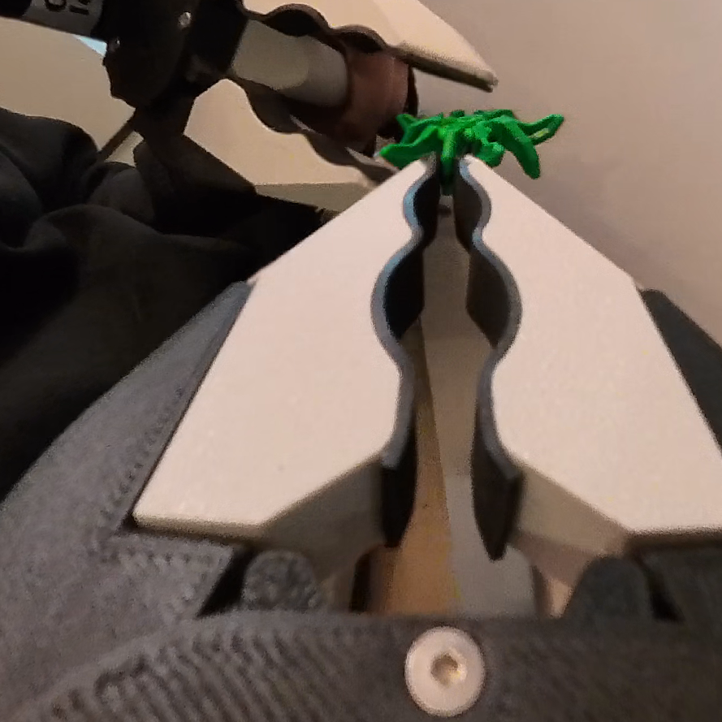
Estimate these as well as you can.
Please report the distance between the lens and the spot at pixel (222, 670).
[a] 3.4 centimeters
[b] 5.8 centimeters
[b] 5.8 centimeters
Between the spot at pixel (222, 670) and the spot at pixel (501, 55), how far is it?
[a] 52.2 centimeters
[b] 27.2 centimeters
[b] 27.2 centimeters
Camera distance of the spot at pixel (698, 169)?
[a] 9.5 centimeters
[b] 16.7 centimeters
[b] 16.7 centimeters
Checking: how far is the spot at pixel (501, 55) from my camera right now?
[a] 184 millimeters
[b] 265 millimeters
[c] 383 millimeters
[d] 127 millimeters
[b] 265 millimeters
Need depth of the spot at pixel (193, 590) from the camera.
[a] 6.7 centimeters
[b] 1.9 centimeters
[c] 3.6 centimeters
[a] 6.7 centimeters
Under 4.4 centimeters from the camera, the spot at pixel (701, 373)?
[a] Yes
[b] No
[b] No
